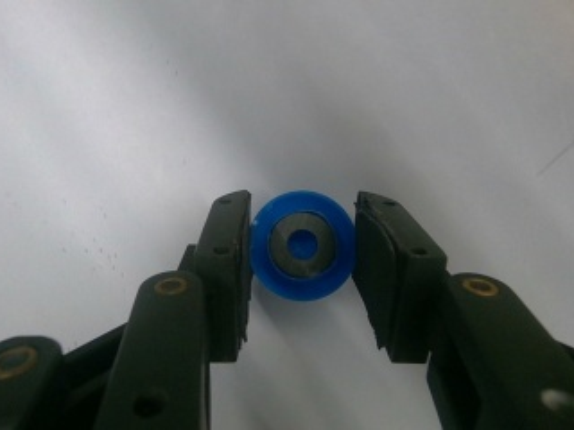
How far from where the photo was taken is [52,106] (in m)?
0.12

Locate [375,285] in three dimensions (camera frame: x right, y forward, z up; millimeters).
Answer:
(19, 83, -15)

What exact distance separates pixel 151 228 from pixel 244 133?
0.139 ft

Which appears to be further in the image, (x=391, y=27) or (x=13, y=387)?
(x=391, y=27)

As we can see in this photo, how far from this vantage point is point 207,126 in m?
0.13

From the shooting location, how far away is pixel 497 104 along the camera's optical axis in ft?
0.45

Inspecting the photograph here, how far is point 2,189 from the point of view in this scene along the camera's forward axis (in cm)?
11.6

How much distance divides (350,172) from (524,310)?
0.239ft

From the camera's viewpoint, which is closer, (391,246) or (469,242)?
(391,246)

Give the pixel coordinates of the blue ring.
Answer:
(304, 244)

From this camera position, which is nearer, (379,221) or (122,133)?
(379,221)

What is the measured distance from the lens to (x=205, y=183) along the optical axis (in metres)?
0.12

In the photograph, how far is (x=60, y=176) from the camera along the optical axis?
11.8 cm

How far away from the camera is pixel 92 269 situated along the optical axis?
0.12 metres

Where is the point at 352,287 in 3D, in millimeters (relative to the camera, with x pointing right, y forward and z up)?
(20, 123, -23)

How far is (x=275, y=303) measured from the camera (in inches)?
4.72

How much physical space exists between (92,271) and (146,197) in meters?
0.03
